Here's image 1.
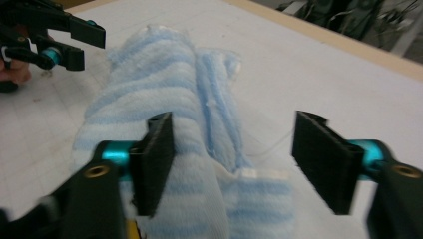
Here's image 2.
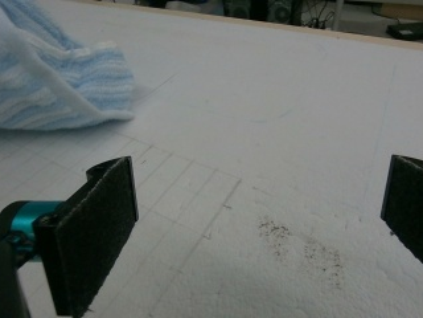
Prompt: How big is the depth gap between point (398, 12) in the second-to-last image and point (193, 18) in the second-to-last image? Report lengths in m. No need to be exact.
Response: 1.05 meters

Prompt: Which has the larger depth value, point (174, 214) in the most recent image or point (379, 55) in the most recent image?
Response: point (379, 55) in the most recent image

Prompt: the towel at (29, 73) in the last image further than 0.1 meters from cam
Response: yes

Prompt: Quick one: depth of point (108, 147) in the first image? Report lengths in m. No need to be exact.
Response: 0.07 meters

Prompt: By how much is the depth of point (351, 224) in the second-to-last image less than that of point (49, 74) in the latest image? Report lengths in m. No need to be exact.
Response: 0.05 meters

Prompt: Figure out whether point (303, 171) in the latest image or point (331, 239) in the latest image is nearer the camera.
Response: point (331, 239) in the latest image

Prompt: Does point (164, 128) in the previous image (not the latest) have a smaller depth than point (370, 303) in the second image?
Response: yes

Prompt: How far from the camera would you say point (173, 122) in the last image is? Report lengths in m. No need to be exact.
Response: 0.25 meters

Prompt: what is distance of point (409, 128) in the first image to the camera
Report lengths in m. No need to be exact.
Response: 0.21 meters

